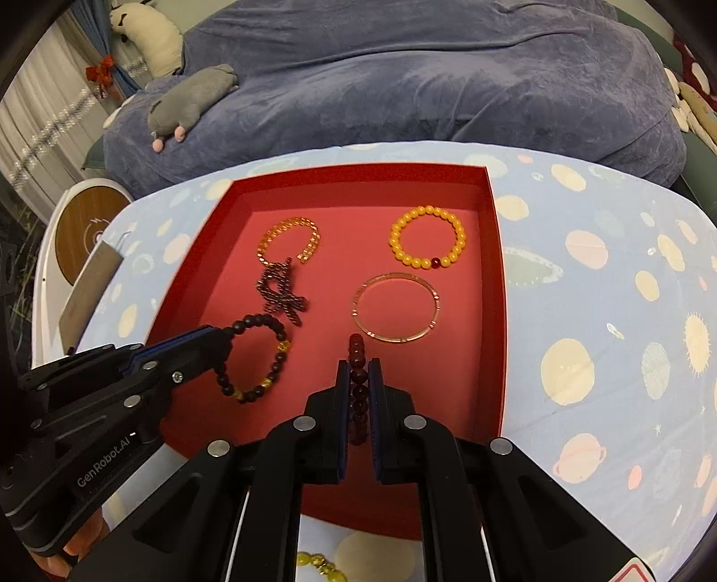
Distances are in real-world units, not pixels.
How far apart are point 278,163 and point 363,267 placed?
0.23 meters

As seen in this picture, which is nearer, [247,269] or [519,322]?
[519,322]

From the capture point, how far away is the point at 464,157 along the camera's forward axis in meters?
0.27

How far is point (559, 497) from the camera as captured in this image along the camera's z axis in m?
0.04

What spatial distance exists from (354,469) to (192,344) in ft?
0.39

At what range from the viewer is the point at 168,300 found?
0.620 feet

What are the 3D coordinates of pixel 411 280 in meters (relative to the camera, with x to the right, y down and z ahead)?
(0.037, -0.016, 0.203)

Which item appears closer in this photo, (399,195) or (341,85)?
(399,195)

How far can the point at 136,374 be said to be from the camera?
3.21 inches

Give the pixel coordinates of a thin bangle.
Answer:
(397, 309)

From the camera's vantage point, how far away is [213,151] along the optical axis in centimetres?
72.0

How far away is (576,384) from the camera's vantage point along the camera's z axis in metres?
0.14

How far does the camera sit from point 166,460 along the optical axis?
0.560 feet

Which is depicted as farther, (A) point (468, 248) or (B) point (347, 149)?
(B) point (347, 149)

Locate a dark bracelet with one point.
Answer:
(253,358)

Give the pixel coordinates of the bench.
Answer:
(605, 314)

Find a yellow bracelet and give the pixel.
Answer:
(321, 567)

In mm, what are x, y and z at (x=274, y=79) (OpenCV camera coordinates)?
(-339, -872, 794)

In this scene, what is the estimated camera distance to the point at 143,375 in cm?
8.0

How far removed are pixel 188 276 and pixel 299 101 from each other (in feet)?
2.18

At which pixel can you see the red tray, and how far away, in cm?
(493, 251), 16.0 cm

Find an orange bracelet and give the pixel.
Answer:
(428, 237)

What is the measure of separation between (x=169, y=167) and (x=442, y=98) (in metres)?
0.94
